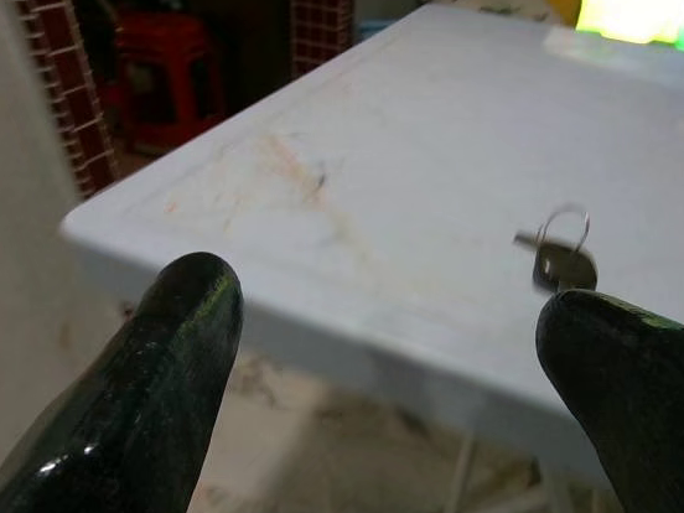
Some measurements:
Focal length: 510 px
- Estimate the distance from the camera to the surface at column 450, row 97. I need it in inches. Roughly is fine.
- About 19in.
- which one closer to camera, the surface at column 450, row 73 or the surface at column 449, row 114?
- The surface at column 449, row 114.
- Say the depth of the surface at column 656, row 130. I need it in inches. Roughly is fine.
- About 18in.
